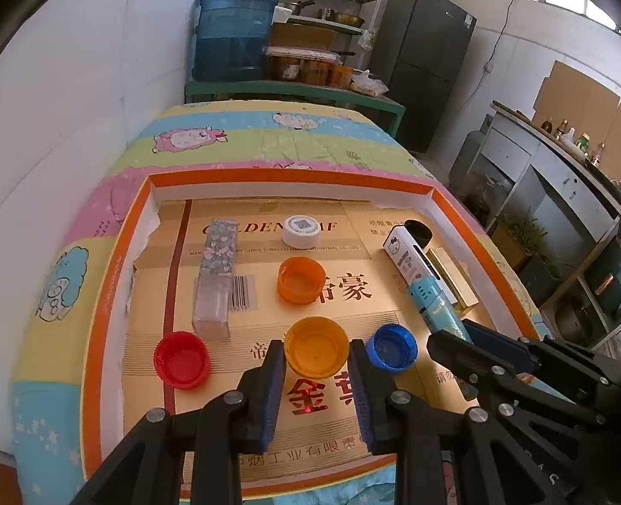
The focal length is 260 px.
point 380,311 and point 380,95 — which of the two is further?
point 380,95

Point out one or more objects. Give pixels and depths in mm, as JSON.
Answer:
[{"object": "cartoon-print cloth", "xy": [253, 135], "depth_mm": 367}, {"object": "green bench", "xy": [296, 90], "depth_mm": 774}]

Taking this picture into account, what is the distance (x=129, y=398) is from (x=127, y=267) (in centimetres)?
8.6

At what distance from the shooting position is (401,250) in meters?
0.197

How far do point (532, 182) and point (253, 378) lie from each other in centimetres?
146.7

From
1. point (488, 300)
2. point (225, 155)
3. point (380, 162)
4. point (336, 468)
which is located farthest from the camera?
point (380, 162)

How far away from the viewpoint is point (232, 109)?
0.472m

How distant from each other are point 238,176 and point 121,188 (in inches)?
5.72

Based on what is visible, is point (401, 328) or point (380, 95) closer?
point (401, 328)

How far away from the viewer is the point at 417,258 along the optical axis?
0.182m

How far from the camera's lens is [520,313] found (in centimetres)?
16.4

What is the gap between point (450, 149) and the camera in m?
1.884

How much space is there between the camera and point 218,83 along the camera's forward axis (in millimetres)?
698

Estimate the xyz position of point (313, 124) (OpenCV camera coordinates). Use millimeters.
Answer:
(5, -246, 458)

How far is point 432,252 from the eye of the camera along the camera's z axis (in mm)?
202

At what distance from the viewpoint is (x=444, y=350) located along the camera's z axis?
0.397 ft

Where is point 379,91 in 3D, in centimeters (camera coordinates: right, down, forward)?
(26.2, -64.3, 86.3)

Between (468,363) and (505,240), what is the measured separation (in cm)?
128.5
